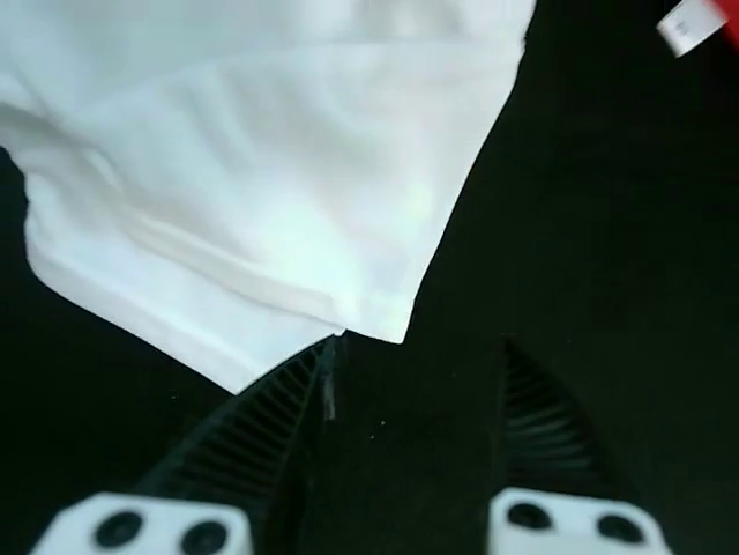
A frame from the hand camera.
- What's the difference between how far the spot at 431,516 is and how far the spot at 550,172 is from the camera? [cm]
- 3.5 centimeters
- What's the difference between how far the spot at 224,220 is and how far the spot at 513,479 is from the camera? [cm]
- 9.1 centimeters
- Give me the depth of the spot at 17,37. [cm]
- 16.3 centimeters
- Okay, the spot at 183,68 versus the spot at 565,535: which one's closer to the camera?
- the spot at 565,535
